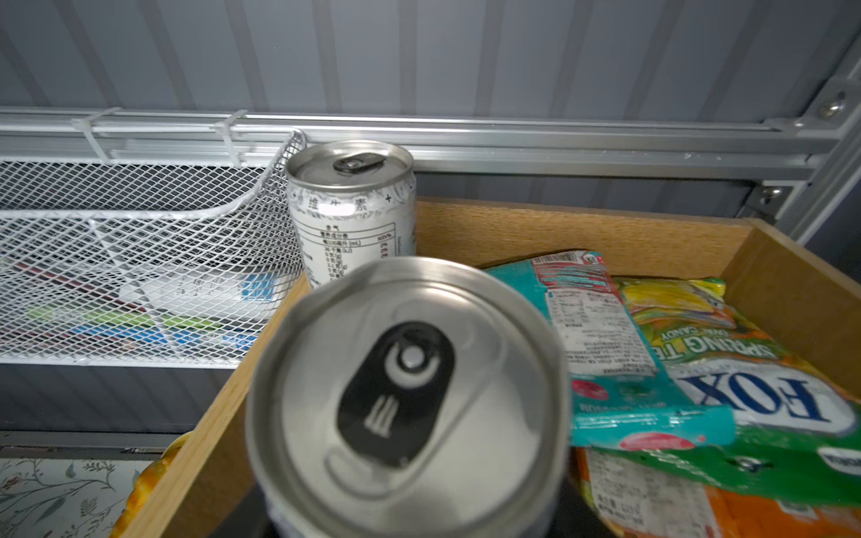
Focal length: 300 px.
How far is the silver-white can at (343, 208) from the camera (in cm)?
12.0
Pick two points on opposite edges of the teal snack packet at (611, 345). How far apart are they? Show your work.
Actual span: about 13.4 cm
Edge pixels: (565, 252), (663, 449)
Span in pixels = sqrt((663 - 565)^2 + (449 - 252)^2) = 220 px
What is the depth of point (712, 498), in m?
0.140
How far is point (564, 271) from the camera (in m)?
0.227
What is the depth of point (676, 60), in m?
0.209
